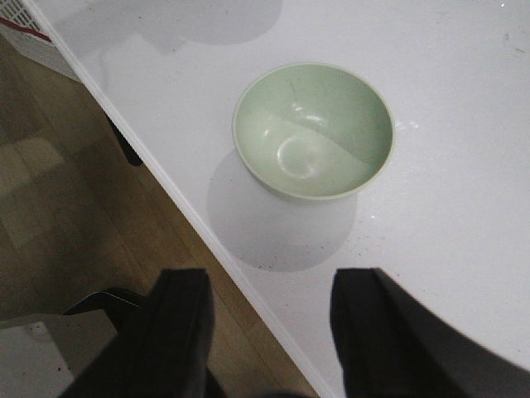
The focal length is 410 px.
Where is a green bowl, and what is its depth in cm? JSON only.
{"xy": [311, 126], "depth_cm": 38.8}
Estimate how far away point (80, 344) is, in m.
0.716
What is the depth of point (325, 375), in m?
0.314
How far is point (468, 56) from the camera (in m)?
0.448
